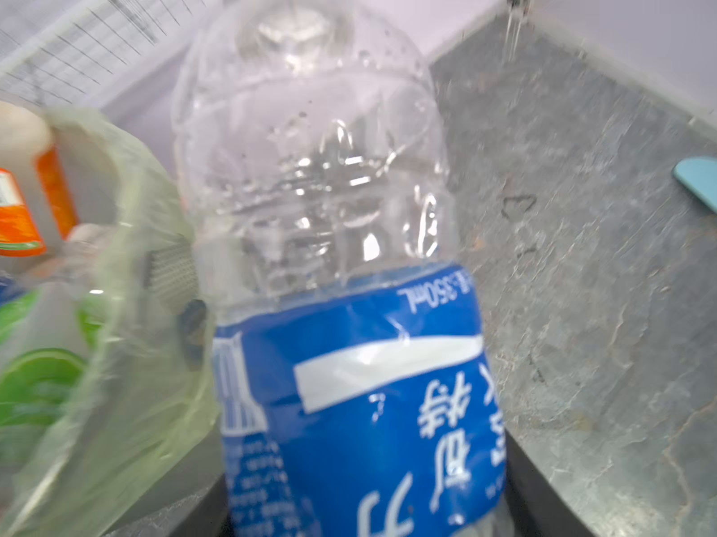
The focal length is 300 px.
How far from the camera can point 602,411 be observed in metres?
0.296

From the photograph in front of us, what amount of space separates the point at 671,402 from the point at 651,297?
3.92 inches

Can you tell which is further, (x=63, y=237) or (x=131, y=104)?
(x=131, y=104)

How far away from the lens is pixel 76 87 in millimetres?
363

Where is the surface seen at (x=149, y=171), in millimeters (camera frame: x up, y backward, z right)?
(48, -165, -109)

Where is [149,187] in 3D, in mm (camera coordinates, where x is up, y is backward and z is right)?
(39, -161, -106)

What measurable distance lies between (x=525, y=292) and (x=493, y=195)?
13.1 centimetres

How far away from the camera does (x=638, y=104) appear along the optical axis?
387 millimetres

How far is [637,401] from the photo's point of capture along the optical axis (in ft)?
0.949

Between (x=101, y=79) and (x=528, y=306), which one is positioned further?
(x=101, y=79)

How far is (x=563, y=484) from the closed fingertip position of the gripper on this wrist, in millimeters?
311

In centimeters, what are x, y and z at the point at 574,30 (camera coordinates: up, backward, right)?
(35.5, -45.7, 34.4)

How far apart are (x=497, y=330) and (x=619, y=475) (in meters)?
0.161

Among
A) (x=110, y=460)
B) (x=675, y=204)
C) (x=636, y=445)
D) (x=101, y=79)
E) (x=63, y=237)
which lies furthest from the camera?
(x=101, y=79)

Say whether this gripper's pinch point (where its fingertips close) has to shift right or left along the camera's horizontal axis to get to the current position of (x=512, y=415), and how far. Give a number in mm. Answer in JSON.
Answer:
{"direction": "right", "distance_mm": 162}

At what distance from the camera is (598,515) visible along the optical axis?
0.895 feet

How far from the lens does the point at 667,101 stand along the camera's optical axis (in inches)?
14.86

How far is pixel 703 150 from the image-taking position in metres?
0.343

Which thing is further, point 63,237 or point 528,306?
point 528,306

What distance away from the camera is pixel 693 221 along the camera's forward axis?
0.323m

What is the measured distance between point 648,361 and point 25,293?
1.667 ft

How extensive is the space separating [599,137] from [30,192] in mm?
591

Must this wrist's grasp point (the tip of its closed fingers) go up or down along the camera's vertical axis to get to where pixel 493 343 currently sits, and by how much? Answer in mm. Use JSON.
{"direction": "down", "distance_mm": 33}

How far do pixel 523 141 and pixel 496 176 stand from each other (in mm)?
66

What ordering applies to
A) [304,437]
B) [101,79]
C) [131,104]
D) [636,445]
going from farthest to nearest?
[131,104] → [101,79] → [636,445] → [304,437]

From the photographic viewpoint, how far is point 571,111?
1.351 feet

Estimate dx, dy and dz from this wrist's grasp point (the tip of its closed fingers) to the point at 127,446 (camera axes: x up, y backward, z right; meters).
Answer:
(-0.030, -0.057, -0.114)
